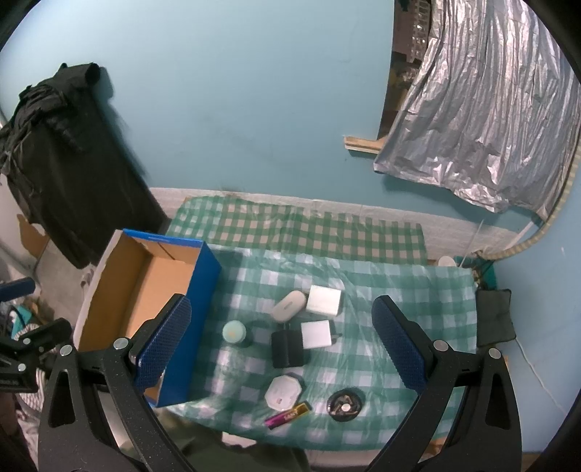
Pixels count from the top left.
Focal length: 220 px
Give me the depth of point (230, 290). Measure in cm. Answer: 44.8 cm.
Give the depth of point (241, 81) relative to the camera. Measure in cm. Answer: 55.2 cm.
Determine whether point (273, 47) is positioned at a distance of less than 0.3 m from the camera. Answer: No.
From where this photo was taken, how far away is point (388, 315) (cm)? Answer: 9.1 cm.
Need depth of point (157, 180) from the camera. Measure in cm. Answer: 102.8 cm.
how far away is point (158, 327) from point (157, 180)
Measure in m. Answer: 1.170 m.
